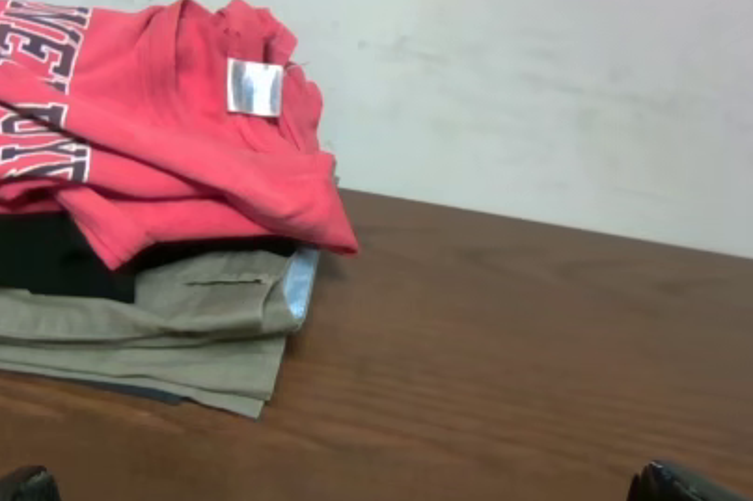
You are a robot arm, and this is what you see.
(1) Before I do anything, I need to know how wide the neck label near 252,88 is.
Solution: 33 mm
